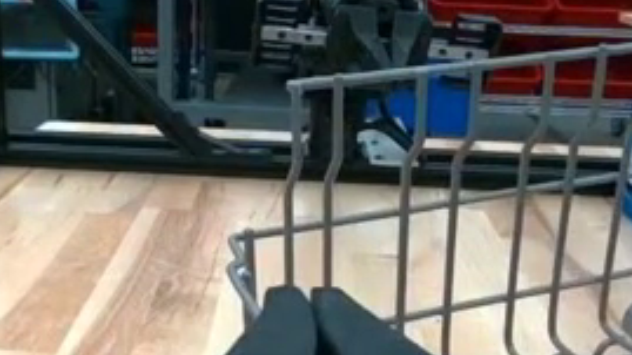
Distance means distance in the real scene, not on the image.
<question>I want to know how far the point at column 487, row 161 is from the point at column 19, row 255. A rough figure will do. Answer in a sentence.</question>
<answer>It comes to 48 cm.</answer>
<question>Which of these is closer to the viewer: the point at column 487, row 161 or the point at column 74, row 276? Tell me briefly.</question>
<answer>Looks like the point at column 74, row 276.</answer>
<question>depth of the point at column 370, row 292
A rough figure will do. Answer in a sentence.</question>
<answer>The point at column 370, row 292 sits about 55 cm away.</answer>
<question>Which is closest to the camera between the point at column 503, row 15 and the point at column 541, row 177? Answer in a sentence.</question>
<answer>The point at column 541, row 177 is closer to the camera.</answer>
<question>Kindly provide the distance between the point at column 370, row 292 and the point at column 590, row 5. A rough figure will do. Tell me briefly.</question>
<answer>346 cm or so.</answer>
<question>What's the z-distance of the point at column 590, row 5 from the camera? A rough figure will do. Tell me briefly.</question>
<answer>About 366 cm.</answer>
